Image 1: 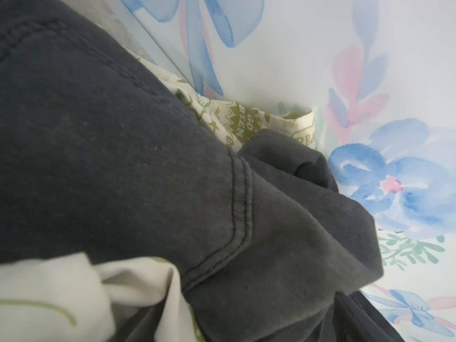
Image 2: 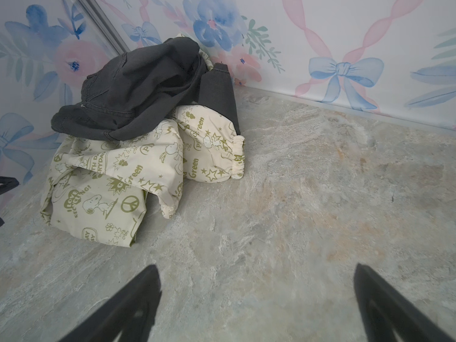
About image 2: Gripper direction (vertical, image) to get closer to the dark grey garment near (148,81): up.
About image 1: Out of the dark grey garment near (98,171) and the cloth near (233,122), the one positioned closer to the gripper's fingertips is the dark grey garment.
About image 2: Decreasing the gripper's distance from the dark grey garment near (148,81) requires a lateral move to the left.
